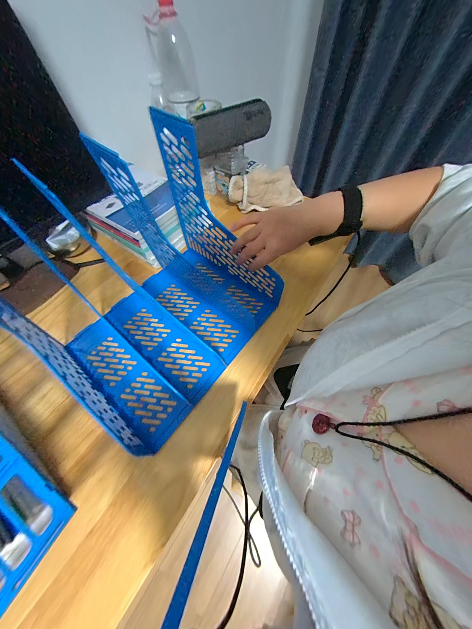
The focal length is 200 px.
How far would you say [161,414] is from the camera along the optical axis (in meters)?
0.315

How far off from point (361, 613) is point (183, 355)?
0.315 metres

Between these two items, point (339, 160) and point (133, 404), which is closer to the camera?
point (133, 404)

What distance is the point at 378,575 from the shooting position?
0.120 meters

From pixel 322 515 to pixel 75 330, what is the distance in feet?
1.528

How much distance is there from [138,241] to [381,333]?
0.433 metres

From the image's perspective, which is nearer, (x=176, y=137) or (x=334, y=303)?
(x=176, y=137)

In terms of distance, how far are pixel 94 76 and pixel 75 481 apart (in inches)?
38.12

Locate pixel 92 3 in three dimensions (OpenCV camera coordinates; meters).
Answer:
(-0.322, -0.699, 0.450)

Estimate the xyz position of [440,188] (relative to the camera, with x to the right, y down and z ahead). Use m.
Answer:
(0.260, -0.160, 0.254)

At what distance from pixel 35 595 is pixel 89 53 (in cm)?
106.4

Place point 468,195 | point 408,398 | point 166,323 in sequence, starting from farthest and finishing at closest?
point 166,323 > point 468,195 > point 408,398

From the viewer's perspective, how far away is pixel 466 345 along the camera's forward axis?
0.427 ft

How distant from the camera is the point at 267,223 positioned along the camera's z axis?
0.980 ft

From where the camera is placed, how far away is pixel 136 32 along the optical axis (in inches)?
18.01

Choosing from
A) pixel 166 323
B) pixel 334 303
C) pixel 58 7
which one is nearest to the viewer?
pixel 166 323

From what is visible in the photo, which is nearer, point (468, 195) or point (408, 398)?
point (408, 398)

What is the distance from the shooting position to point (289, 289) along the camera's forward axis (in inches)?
15.96

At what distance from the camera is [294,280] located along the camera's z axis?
418 mm

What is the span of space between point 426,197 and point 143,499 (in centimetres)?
55.6

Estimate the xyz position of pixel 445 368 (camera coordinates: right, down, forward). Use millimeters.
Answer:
(142, 36, 135)

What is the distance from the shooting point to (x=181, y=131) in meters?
0.258

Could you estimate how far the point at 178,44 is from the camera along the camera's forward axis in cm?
47.5
